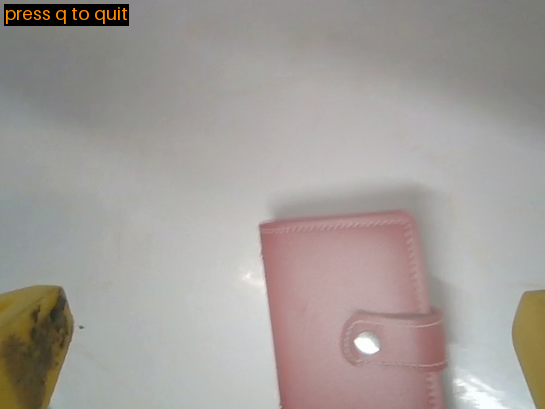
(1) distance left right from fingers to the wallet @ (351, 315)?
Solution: 2.6 cm to the right
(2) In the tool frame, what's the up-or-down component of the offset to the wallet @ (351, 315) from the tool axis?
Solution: 7.9 cm down
